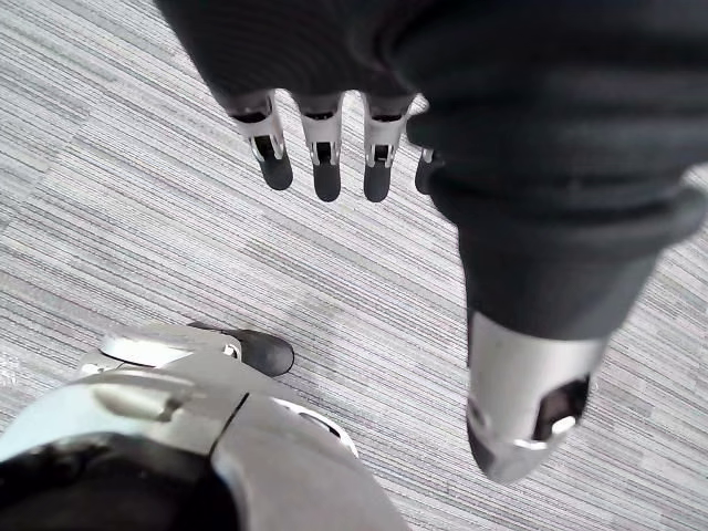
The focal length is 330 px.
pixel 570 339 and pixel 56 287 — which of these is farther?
pixel 56 287

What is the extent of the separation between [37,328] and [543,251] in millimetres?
663

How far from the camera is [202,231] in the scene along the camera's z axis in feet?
1.783

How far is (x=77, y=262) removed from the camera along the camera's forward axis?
499 millimetres

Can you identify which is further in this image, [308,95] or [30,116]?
[30,116]

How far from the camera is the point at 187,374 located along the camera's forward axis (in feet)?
0.443

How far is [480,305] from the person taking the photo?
0.070 m

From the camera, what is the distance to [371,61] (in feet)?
0.231

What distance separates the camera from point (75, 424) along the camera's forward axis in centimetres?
9.4

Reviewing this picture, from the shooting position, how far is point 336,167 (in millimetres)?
181

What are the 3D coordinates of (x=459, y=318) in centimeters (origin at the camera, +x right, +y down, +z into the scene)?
(18.5, 8.2, 64.6)

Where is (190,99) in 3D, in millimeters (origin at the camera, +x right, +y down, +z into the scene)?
(-288, -295, 560)

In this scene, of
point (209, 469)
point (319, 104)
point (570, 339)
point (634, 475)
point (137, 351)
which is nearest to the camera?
point (570, 339)

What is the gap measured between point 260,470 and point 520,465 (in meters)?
0.066

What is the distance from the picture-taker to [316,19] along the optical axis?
0.066 meters

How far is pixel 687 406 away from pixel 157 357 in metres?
1.046

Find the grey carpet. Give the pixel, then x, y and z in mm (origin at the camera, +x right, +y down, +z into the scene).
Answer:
(133, 209), at (-359, -103, 523)

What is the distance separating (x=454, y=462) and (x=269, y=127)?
2.129 feet
